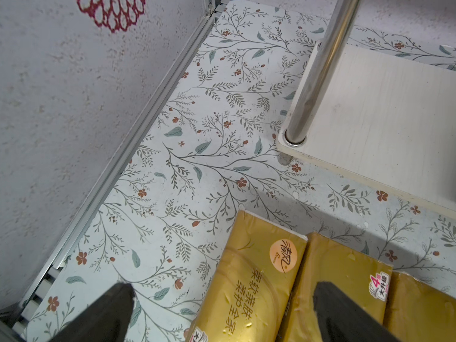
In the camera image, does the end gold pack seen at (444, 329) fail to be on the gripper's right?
no
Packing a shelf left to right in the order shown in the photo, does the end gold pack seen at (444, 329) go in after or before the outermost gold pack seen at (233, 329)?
after
